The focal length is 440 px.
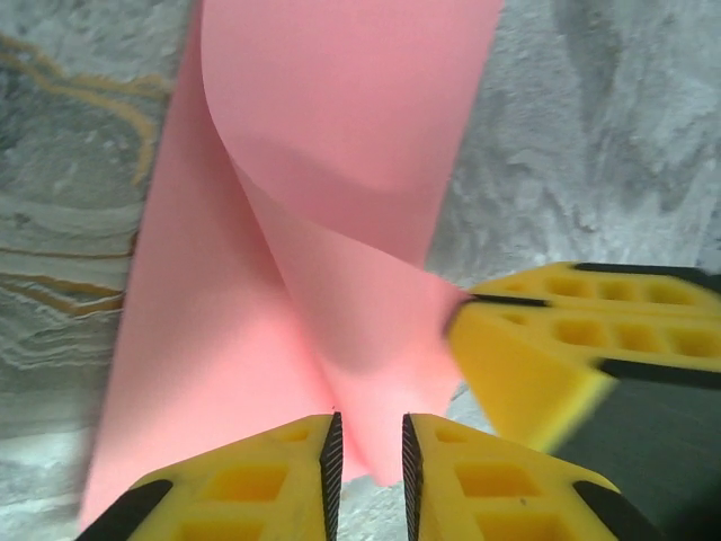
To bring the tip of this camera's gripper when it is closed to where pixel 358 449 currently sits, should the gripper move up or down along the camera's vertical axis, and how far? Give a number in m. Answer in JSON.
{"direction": "down", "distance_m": 0.026}

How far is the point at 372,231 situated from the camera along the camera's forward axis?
0.137 meters

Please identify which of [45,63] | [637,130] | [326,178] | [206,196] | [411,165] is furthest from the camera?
[637,130]

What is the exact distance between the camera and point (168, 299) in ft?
0.324

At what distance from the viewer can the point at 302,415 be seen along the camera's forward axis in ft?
0.453

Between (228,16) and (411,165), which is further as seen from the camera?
(411,165)

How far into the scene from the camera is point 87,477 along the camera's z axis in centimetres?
9.7

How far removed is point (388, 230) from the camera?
142 mm

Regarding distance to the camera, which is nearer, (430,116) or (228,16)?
(228,16)

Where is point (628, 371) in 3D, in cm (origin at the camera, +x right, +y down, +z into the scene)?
(5.3, 2.0, 8.9)

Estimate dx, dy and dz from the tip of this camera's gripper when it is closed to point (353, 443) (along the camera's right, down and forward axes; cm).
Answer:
(-0.6, 2.4, 5.8)

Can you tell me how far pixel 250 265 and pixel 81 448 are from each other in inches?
2.12

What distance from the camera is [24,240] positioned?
0.078 m

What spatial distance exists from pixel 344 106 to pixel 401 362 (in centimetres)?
7.3

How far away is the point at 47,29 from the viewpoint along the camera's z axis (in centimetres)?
7.2

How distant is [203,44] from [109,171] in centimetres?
3.2

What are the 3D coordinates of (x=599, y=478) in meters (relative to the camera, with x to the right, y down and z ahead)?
(0.034, 0.030, 0.064)

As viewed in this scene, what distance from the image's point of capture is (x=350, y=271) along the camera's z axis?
0.355ft

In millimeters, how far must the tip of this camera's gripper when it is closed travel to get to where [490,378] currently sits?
34

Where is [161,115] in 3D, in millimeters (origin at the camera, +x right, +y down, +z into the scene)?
(-41, -31, 88)

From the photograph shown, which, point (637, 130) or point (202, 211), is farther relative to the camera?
point (637, 130)

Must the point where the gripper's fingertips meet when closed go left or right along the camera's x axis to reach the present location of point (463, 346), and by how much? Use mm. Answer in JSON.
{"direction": "right", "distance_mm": 24}

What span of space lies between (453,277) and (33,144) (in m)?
0.138

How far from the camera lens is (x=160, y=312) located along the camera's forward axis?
0.322ft

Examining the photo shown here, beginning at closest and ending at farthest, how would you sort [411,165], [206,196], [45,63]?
[45,63]
[206,196]
[411,165]

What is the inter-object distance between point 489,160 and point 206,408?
0.429 feet
